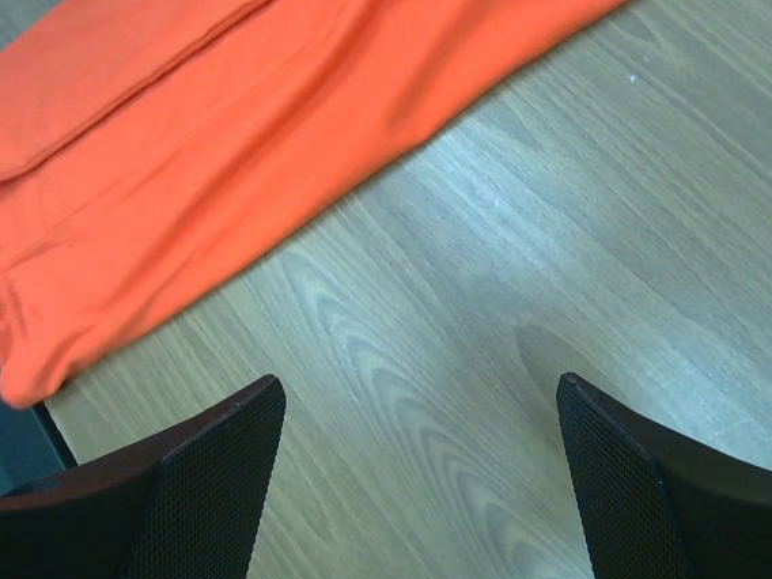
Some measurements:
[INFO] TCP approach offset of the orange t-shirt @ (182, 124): 22 centimeters
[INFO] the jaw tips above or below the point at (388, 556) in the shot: above
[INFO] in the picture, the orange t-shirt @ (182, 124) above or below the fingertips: above
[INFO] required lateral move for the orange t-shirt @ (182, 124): left
